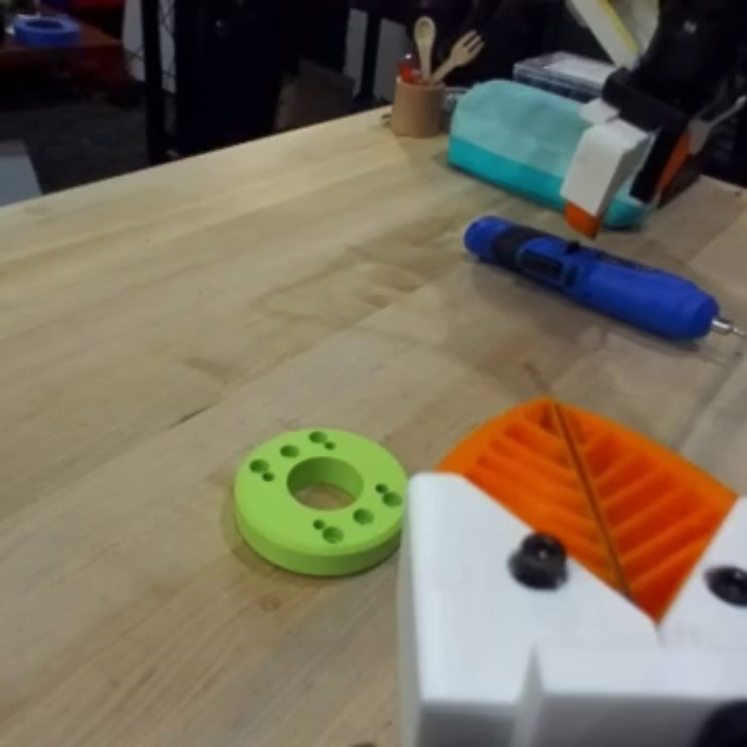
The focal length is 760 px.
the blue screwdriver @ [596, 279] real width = 4.4 cm
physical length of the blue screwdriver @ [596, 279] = 19.6 cm
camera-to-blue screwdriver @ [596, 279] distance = 54.7 cm
